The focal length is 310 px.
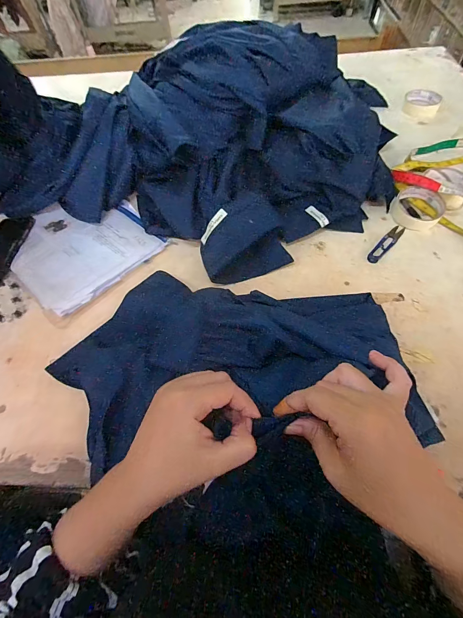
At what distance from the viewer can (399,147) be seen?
70.2cm

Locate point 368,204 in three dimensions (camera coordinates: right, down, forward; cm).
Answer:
(26.0, -19.8, 58.2)

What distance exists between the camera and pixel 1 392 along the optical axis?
44.9 cm

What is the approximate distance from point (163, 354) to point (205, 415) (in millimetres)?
186

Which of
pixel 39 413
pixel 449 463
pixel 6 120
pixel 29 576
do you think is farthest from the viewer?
pixel 6 120

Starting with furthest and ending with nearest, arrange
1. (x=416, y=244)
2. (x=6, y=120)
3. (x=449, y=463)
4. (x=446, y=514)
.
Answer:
(x=6, y=120) > (x=416, y=244) > (x=449, y=463) > (x=446, y=514)

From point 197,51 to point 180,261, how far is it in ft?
1.36

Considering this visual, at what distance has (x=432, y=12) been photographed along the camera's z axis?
6.379 feet

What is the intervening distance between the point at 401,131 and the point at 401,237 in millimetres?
360

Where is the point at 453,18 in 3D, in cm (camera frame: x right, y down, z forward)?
(124.7, -162.9, 171.7)

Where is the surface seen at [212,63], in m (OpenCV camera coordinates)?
(-0.036, -0.472, 0.589)

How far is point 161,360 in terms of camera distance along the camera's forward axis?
1.286 ft

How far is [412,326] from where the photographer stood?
45.4 centimetres

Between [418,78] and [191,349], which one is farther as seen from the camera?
[418,78]

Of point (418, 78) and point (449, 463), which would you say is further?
point (418, 78)

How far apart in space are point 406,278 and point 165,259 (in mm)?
409

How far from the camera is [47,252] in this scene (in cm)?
56.9

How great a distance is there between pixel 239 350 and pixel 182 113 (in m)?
0.46

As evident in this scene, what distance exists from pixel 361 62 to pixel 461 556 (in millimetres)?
1105

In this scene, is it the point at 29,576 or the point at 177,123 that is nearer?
the point at 29,576

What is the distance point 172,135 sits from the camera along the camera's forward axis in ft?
1.81

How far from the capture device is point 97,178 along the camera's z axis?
59.1 centimetres

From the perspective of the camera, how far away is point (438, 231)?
1.756ft
